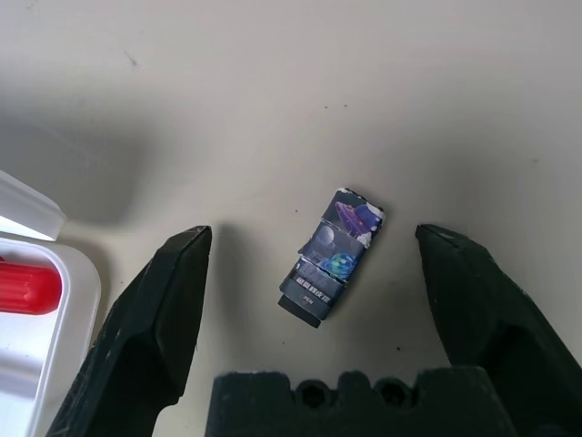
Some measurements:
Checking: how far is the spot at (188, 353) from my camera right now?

3.7 in, roughly.

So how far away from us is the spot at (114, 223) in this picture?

Close to 5.2 in.

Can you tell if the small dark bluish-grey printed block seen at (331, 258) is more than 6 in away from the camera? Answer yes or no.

No.

